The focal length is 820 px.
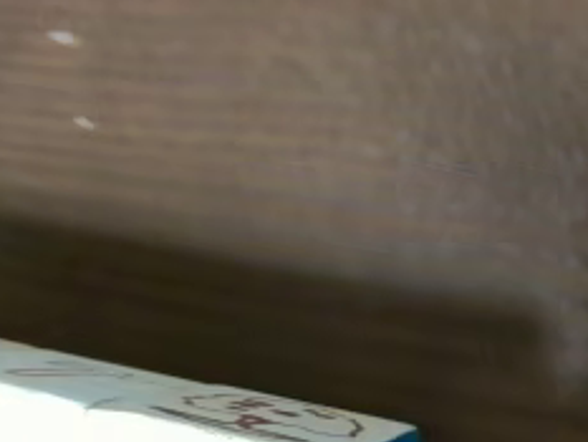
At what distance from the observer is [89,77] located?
15.7 cm

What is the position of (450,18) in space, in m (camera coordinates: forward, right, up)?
(0.128, 0.025, 0.031)

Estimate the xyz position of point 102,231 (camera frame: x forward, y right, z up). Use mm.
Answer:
(150, -33, -2)

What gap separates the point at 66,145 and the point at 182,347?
0.045 m

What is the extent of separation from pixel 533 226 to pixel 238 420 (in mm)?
53

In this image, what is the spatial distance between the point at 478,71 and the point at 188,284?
59 millimetres

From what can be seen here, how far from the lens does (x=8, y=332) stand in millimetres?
155

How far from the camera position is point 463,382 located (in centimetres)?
11.7

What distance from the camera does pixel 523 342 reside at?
114 mm

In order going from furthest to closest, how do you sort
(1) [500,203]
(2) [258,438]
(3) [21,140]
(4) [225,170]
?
1. (3) [21,140]
2. (4) [225,170]
3. (1) [500,203]
4. (2) [258,438]

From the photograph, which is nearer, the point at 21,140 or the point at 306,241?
the point at 306,241

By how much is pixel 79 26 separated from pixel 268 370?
0.246ft

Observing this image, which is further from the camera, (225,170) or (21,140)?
(21,140)

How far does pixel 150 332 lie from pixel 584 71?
0.082 m

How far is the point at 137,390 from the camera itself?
0.100m

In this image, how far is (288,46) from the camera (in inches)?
5.50

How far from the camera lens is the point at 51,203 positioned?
156 mm

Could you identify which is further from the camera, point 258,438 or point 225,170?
point 225,170

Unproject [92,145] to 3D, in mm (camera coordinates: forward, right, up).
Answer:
(154, -36, 13)

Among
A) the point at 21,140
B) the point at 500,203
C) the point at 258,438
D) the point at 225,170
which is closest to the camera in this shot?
the point at 258,438

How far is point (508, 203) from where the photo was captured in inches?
4.68

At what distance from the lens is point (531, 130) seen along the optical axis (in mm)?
119

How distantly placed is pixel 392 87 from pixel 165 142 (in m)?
0.042
